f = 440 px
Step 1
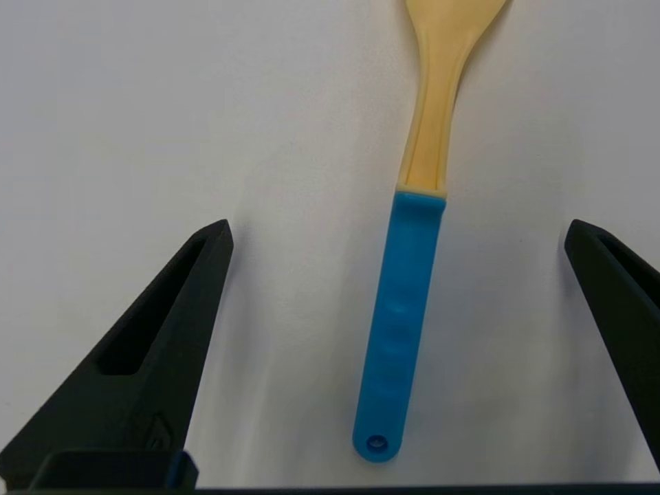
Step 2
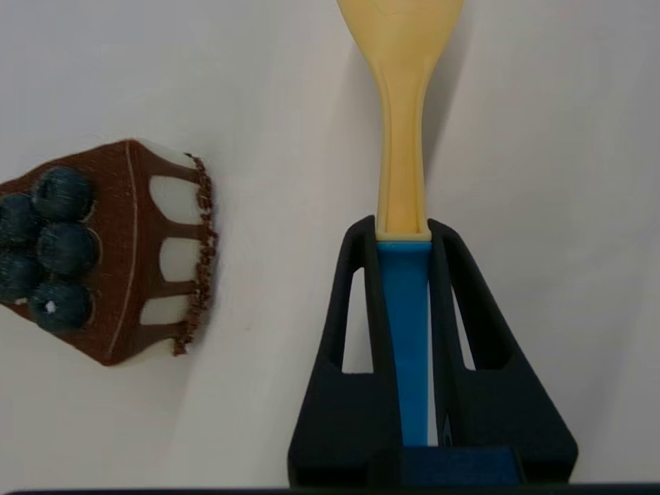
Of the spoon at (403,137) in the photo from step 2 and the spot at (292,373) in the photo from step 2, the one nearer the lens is the spoon at (403,137) in the photo from step 2.
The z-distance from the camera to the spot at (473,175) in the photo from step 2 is 0.17 meters.
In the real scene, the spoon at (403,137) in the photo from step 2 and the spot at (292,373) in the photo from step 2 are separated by 0.10 meters, point to point.
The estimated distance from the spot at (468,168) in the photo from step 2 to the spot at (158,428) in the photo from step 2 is 0.16 meters.
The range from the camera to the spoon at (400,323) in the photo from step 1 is 0.12 meters.
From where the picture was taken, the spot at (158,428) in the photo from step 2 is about 0.19 meters away.
